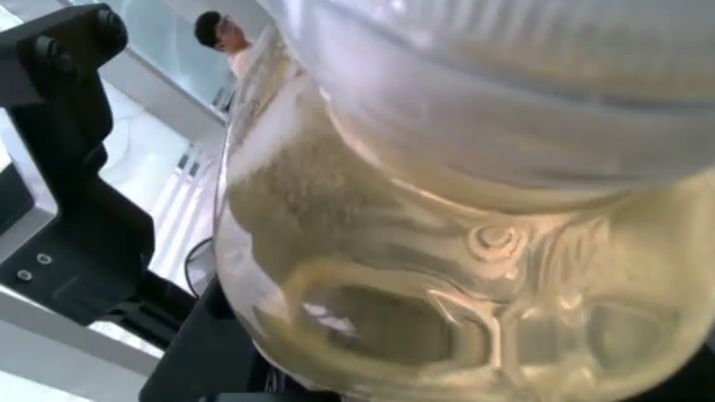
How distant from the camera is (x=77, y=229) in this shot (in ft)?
0.82

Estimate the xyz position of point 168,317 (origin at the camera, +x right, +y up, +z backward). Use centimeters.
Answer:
(-13.1, -8.1, -29.8)

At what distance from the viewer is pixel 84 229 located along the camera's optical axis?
252 millimetres

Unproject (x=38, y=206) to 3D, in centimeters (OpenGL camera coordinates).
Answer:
(-17.5, -0.3, -23.8)

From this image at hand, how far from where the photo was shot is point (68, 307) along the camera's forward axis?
0.28 m

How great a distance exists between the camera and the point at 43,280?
262 mm

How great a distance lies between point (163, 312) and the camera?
296 millimetres

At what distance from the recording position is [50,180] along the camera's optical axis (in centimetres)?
23.1

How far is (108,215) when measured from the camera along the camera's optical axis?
260 millimetres

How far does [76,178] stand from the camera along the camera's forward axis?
24.3cm

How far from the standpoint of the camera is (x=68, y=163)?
0.773 ft
